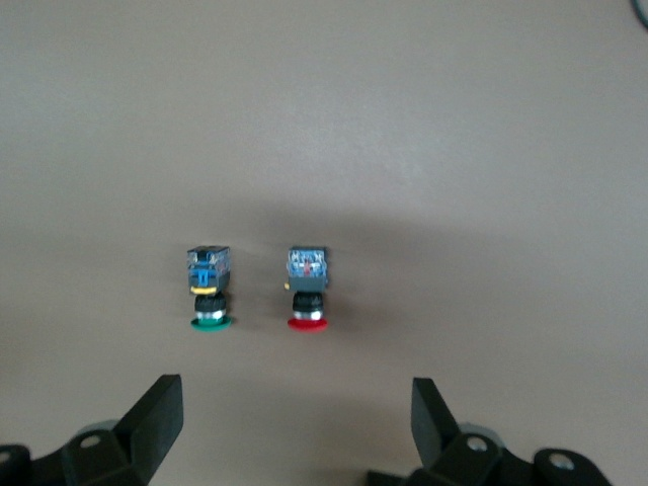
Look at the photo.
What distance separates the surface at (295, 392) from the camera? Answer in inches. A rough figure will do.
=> 16
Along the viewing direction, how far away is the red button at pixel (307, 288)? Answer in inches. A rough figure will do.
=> 14
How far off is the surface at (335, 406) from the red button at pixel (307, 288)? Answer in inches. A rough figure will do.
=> 6
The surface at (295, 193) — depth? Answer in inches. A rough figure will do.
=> 15
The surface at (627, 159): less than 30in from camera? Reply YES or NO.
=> YES
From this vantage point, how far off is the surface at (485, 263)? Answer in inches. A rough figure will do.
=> 15
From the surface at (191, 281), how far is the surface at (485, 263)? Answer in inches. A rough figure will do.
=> 11
